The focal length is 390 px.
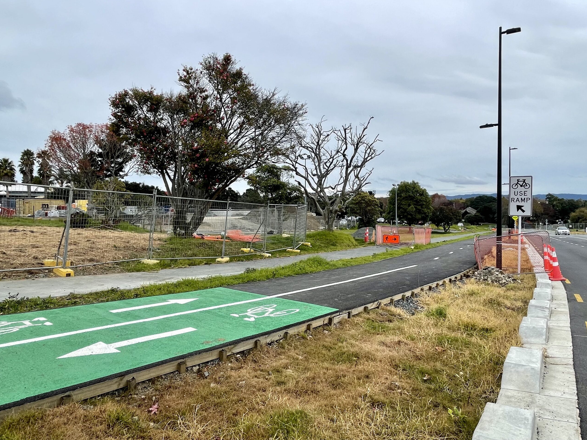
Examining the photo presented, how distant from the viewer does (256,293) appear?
8541 millimetres

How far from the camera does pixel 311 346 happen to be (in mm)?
5290

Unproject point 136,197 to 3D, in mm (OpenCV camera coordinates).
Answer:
(-4500, -648, 11199)

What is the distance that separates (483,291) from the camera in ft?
30.6

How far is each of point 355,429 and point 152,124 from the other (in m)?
17.9

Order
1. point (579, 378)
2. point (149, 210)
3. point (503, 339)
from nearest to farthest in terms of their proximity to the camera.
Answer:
point (579, 378), point (503, 339), point (149, 210)

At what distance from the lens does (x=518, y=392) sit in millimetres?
3941

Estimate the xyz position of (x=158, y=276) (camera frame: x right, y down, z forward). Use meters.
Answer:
(-3.47, 1.45, 10.06)

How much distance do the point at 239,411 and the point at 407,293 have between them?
625 centimetres

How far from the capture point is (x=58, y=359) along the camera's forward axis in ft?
14.0

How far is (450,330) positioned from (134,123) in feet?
55.1

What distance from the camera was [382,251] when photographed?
73.6 ft

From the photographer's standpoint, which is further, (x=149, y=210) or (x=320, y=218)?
(x=320, y=218)

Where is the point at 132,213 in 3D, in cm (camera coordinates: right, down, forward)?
(-461, -20, 1118)

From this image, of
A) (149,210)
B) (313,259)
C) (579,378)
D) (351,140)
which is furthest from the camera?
(351,140)

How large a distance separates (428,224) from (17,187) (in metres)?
75.2

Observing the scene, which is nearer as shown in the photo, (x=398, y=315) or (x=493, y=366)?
(x=493, y=366)

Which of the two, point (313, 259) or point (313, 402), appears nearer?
point (313, 402)

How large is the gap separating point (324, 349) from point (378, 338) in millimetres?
936

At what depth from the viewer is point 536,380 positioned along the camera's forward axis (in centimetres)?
403

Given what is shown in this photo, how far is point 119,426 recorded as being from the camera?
3.16 metres

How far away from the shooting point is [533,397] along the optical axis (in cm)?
385

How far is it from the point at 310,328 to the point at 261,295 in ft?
8.61
